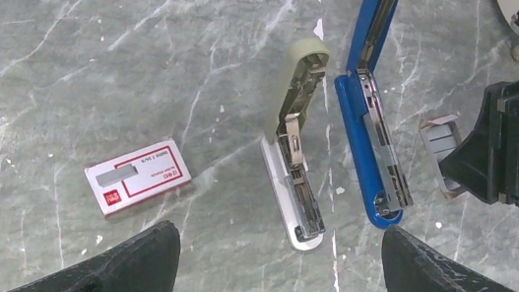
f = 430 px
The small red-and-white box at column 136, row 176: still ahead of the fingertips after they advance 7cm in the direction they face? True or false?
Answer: True
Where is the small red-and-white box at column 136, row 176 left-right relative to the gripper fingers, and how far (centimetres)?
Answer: 11.5cm left
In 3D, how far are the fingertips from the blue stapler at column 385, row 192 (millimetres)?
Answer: 254mm
